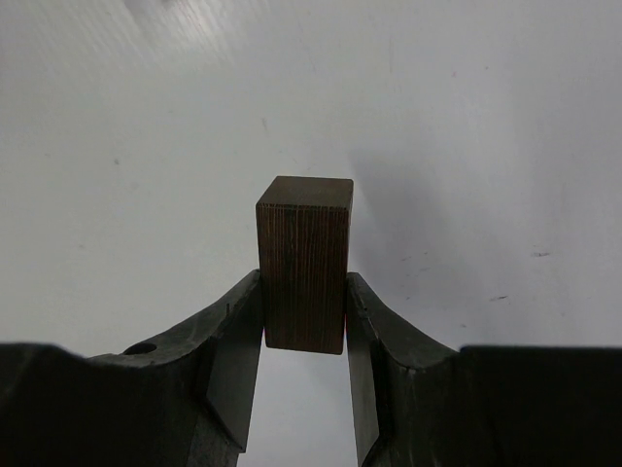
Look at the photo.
[request] Determine whether the dark brown block located at (304, 258) or the spot at (410, 70) is closer to the camera.
[reply] The dark brown block located at (304, 258).
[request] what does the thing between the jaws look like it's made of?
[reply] wood, by the look of it
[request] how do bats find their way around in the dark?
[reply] most of them make high-pitched sounds and listen for the echoes.
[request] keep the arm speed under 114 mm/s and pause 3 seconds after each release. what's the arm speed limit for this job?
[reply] 114 mm/s
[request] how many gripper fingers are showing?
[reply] two
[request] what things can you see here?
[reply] a dark brown block, two dark gripper fingers and a pale scuffed surface.
